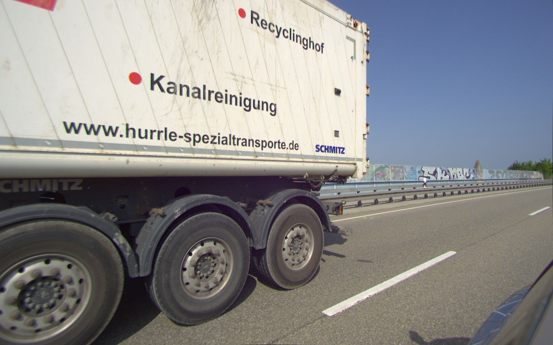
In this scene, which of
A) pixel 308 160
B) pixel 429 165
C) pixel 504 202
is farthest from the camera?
pixel 429 165

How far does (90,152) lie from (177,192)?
104cm

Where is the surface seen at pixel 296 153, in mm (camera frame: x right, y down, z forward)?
(343, -217, 4187)

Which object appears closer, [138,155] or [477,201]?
[138,155]

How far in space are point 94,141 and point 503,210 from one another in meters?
13.8

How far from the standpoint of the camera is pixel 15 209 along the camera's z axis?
2.20 metres

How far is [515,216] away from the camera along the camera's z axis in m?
9.75

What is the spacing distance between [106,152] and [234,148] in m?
1.16

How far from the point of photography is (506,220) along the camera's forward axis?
885 centimetres

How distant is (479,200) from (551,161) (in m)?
50.6

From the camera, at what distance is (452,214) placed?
10192 mm

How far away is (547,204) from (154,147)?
1811cm

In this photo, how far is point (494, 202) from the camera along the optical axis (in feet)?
46.4

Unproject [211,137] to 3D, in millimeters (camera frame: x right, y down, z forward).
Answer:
(-710, -352, 3296)

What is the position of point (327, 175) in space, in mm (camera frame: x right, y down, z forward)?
(874, 100, 4551)

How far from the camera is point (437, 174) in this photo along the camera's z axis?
24.0m

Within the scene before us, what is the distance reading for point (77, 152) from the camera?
2.46 m

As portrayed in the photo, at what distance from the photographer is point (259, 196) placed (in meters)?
3.72

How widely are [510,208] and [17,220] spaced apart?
15220 millimetres

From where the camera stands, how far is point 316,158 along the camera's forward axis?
4075mm

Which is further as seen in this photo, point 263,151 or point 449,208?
point 449,208

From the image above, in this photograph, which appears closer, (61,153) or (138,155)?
(61,153)

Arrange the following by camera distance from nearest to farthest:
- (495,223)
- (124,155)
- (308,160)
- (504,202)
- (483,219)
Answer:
(124,155)
(308,160)
(495,223)
(483,219)
(504,202)
